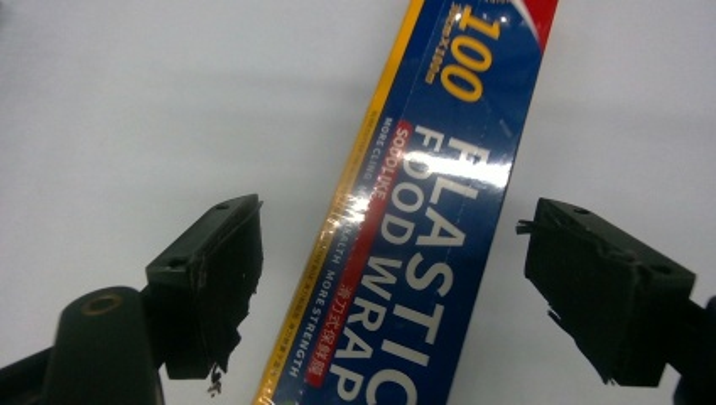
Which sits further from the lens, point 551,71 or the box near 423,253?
Point 551,71.
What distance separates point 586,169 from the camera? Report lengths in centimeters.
17.4 centimeters.
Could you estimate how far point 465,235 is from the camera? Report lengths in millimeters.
114 millimeters.
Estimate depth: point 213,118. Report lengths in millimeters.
185 millimeters.
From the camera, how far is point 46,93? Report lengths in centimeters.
19.2 centimeters.
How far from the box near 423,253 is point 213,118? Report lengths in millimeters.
131 millimeters.
